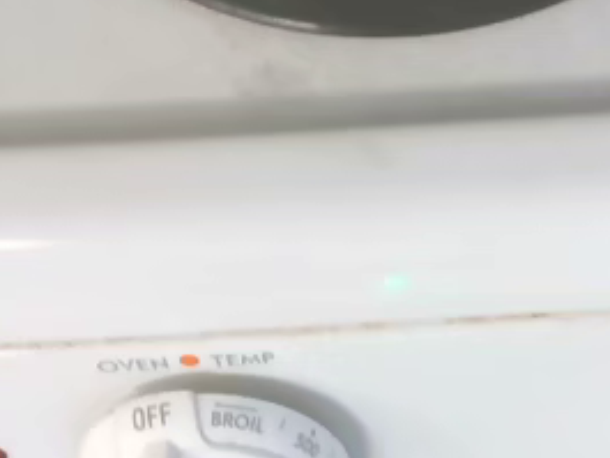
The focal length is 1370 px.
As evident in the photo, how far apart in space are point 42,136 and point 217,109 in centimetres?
3.4

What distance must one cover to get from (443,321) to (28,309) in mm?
82

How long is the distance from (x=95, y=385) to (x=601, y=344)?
0.357ft

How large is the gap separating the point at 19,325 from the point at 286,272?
5.7 cm

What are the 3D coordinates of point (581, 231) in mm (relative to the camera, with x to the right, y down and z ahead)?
(52, 0, 259)

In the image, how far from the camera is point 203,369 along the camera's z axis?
0.296 meters

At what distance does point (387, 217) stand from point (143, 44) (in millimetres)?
60

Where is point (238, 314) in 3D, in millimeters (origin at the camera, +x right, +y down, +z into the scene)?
(-13, 17, 278)

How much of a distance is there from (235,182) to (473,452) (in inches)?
3.88

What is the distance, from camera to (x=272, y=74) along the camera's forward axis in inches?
10.81

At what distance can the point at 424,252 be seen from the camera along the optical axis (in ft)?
0.861

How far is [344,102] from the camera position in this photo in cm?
27.2

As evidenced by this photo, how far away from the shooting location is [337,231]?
0.261 m

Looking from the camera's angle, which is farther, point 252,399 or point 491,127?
point 252,399

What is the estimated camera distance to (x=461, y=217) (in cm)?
25.9

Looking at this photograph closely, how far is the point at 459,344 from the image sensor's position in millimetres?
287

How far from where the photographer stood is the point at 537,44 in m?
0.273

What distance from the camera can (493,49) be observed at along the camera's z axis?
273 millimetres

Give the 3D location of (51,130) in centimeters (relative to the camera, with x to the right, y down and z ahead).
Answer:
(-4.8, -1.9, 27.5)
